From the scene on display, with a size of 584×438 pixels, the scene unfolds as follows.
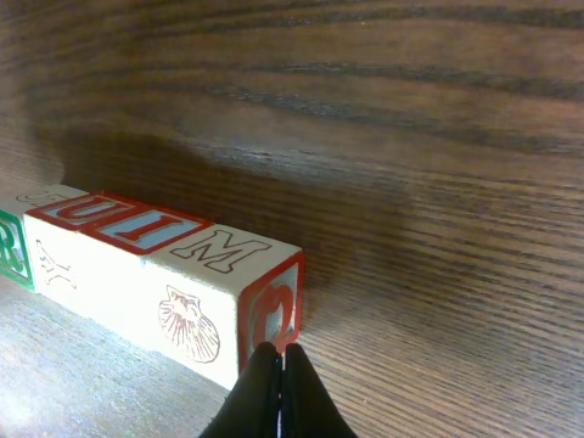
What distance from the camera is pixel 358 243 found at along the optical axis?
0.101 m

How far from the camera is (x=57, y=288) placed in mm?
127

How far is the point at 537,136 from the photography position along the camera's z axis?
0.075m

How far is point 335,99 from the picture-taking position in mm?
93

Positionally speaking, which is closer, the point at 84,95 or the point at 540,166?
the point at 540,166

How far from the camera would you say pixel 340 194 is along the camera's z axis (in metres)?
0.099

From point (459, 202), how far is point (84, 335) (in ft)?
0.624

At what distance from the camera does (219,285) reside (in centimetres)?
8.9

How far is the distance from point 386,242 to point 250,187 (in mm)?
42

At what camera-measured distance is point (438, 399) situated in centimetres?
10.2

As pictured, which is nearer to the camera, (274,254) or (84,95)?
(274,254)

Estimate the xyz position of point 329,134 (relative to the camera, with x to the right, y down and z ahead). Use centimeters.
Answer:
(0.9, -2.1, 9.6)

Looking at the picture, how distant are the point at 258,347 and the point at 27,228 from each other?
3.65 inches

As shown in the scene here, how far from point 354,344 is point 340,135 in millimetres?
57

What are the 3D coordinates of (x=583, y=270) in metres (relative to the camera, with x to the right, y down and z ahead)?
(0.056, 0.010, 0.077)

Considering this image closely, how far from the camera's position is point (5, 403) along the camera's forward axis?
12.04 inches

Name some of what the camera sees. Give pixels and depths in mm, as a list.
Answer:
- shell [190, 319]: 96 mm

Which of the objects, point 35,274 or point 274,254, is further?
point 35,274
